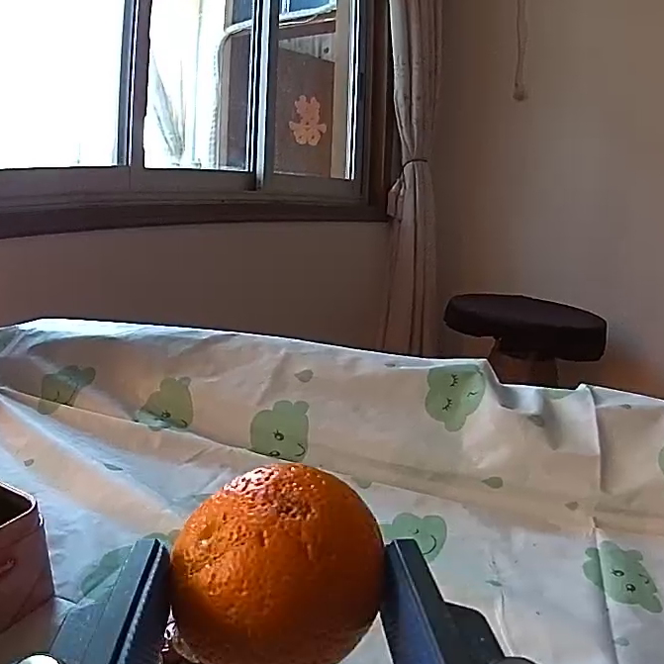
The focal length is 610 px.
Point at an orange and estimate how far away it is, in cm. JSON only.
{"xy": [276, 565], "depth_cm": 10.2}
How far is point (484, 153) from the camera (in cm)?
230.6
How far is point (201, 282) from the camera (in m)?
1.72
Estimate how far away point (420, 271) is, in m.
2.33
